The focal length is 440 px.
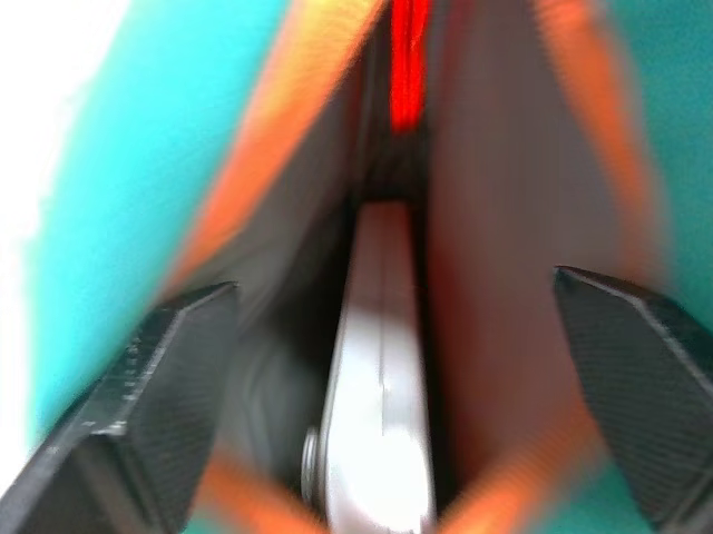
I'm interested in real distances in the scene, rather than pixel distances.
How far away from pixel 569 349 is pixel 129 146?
0.295ft

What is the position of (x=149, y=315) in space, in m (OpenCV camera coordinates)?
(-0.035, 0.008, 0.074)

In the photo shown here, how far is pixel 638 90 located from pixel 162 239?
8.3 centimetres

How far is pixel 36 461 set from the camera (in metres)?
0.054

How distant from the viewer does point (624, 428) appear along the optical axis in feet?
0.248

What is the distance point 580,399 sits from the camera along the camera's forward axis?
9.5 centimetres

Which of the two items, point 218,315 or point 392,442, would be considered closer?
point 218,315

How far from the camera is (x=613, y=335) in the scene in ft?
0.253

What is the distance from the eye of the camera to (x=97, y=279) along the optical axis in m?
0.070

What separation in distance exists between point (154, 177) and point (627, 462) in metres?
0.091

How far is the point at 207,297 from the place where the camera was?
0.075 metres

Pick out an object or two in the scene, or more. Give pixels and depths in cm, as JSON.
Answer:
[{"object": "white box", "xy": [378, 411], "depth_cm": 18.0}]

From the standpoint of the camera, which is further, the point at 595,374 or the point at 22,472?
the point at 595,374

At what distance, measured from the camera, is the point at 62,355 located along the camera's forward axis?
0.065 m

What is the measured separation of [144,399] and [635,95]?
0.090 m

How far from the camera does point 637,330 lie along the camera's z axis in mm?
72

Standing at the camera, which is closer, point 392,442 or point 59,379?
point 59,379

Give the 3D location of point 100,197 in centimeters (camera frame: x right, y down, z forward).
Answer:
(-3.8, -1.1, 6.5)
